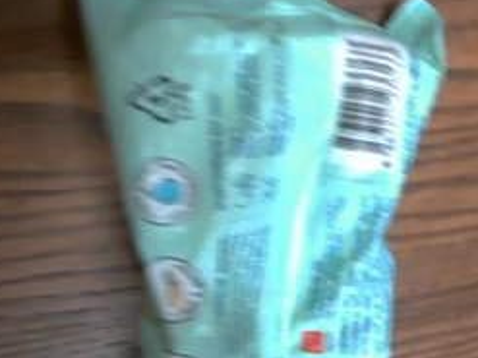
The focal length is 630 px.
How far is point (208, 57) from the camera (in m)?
0.115
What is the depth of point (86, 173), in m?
0.145
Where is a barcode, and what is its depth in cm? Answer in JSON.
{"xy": [368, 144], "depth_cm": 13.1}
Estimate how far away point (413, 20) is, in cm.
15.9
